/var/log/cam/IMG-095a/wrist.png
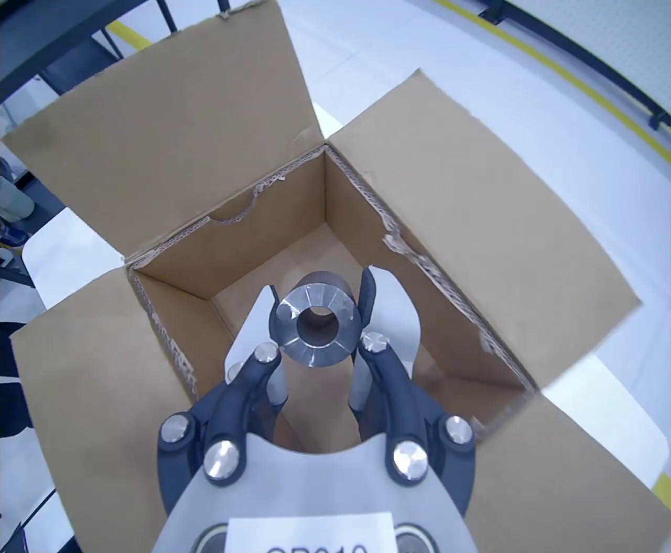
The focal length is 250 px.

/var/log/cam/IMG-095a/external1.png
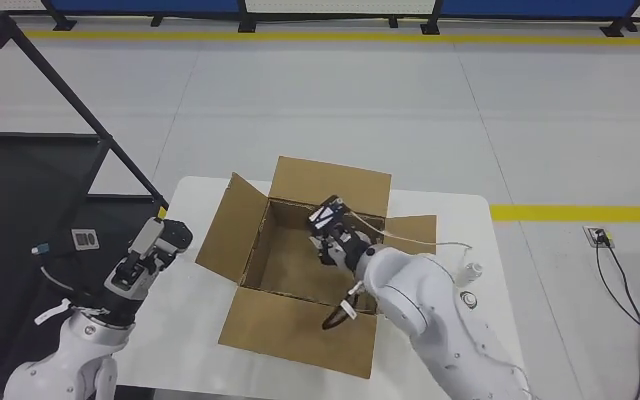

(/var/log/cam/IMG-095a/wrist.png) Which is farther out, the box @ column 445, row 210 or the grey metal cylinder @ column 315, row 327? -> The box.
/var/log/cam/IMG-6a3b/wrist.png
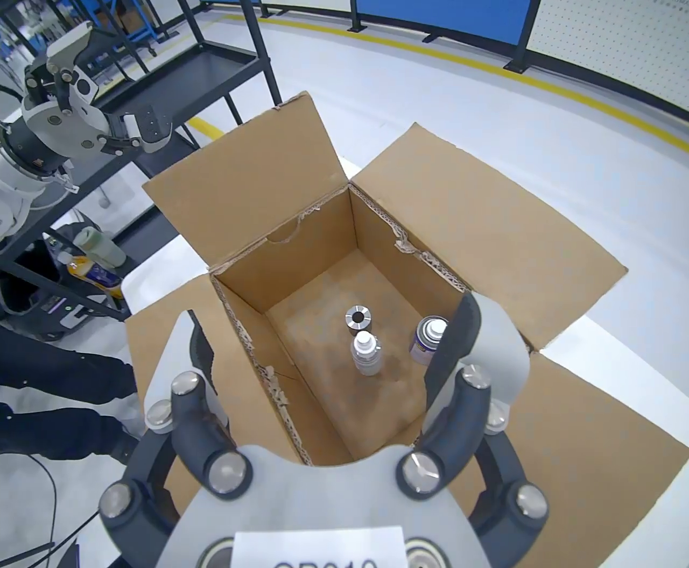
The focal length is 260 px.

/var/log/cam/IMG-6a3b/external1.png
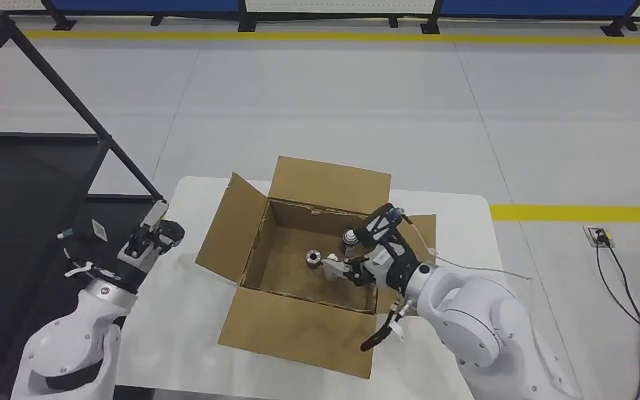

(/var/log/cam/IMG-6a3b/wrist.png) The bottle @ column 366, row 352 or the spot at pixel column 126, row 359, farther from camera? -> The spot at pixel column 126, row 359.
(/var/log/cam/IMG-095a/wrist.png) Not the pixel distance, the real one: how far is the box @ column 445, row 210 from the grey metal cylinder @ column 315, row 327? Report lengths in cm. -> 18.5 cm.
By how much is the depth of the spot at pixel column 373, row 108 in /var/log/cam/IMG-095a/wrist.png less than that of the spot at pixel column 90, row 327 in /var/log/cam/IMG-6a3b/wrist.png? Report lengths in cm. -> 97.7 cm.
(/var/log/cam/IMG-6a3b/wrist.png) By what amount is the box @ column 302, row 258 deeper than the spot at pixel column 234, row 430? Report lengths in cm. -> 18.0 cm.
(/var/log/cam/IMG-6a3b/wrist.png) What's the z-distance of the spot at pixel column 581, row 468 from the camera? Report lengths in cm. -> 16.8 cm.
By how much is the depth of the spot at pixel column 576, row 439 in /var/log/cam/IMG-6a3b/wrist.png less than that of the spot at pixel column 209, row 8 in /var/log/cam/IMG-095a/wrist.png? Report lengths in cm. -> 119.8 cm.
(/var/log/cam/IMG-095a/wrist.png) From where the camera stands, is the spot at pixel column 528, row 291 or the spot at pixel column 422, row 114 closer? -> The spot at pixel column 528, row 291.
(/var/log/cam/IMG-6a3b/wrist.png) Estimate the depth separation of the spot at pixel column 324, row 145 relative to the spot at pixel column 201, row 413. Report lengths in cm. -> 27.2 cm.
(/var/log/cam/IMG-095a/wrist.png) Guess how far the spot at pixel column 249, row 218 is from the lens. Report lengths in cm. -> 28.0 cm.
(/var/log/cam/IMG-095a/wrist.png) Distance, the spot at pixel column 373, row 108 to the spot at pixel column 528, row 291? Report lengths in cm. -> 23.1 cm.
